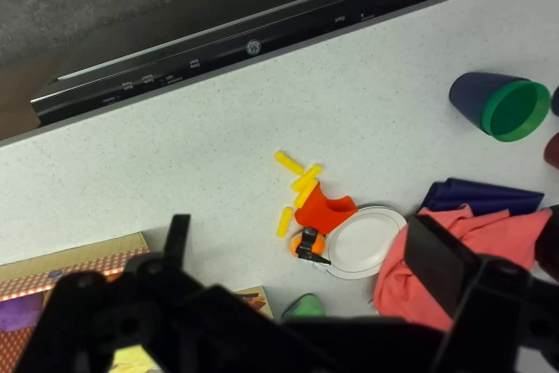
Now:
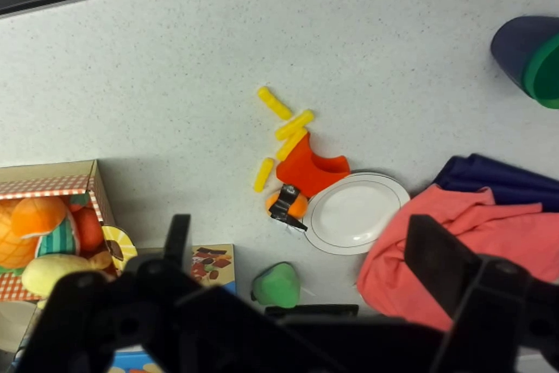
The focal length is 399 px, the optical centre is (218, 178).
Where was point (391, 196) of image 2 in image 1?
[391, 222]
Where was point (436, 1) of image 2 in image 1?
[404, 71]
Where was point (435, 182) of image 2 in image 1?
[424, 205]
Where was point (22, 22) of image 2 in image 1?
[76, 128]
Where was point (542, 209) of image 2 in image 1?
[510, 214]
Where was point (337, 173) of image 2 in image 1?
[346, 212]
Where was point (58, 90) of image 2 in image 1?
[106, 179]
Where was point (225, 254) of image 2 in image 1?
[258, 296]
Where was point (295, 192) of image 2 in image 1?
[314, 232]
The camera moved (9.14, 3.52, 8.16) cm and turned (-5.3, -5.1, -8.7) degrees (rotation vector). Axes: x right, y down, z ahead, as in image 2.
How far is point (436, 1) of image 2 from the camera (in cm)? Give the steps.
Same point in image 1: (404, 71)
Lens distortion: small
With the camera's turn undone = (404, 71) rotated by (5.3, 5.1, 8.7) degrees = (473, 59)
Shift in y = 59 - 1 = 58 px
Pixels from centre = 59 - 178 = -119 px
Depth = (focal length * move down - pixels from centre * move ahead) / shift = (399 * 3.52 - (-119) * 8.16) / 58 = (1404.48 - (-971.04)) / 58 = 2375.52 / 58 = 41.0 cm
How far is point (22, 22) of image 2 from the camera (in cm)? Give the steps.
Same point in image 1: (76, 128)
Lens distortion: small
With the camera's turn undone = (76, 128) rotated by (5.3, 5.1, 8.7) degrees = (124, 74)
Shift in x = 124 - 22 = 102 px
Pixels from centre = 124 - 218 = -94 px
Depth = (focal length * move right - pixels from centre * move ahead) / shift = (399 * 9.14 - (-94) * 8.16) / 102 = (3646.86 - (-767.04)) / 102 = 4413.9 / 102 = 43.3 cm
